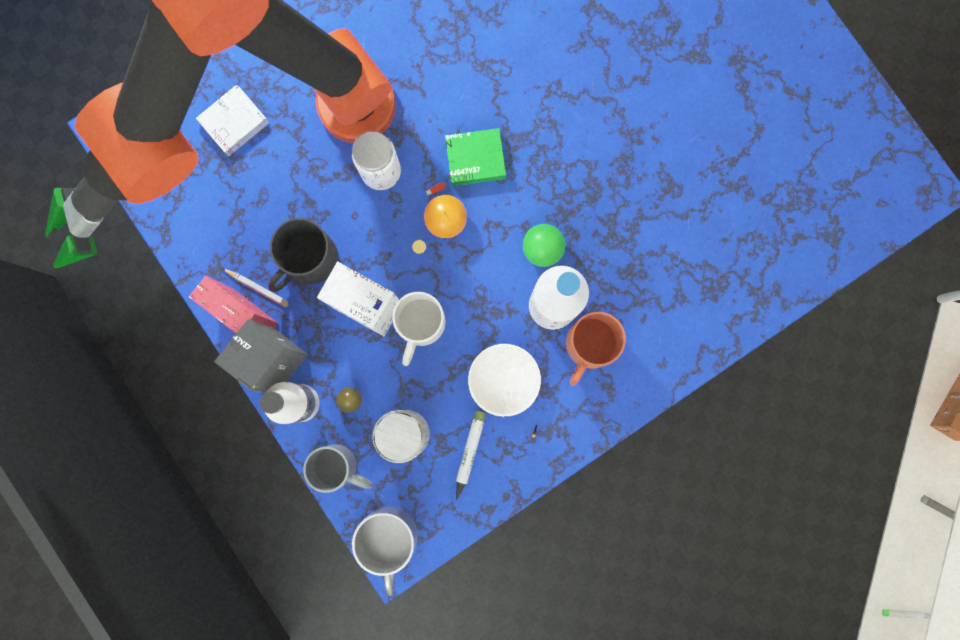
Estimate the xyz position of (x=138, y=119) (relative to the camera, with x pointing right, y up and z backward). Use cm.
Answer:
(-36.9, 21.7, -111.4)

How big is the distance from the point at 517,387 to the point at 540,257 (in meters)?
0.209

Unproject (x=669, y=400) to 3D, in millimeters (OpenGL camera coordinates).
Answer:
(299, -127, -1625)

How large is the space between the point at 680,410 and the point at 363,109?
1.068 m

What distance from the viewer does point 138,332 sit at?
7.410ft

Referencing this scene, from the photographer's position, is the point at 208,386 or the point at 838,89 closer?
the point at 838,89

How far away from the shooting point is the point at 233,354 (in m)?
1.438

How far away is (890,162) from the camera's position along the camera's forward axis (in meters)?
1.656

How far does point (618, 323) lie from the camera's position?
5.058ft

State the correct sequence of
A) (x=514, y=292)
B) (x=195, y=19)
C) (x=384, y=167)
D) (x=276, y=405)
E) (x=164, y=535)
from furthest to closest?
(x=164, y=535) > (x=514, y=292) > (x=384, y=167) > (x=276, y=405) > (x=195, y=19)

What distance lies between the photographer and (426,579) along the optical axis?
7.262 ft

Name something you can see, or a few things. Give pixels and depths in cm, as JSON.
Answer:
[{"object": "mug", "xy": [385, 543], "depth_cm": 160.4}, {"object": "marker", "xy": [469, 451], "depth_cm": 160.2}]

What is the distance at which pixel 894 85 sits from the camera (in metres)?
2.302

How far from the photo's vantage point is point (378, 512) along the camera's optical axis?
1533mm

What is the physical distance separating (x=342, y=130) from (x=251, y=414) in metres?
0.845

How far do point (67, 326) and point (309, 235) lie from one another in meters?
0.776

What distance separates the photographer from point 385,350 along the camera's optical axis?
1.633m

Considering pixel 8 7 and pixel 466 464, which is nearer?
pixel 466 464
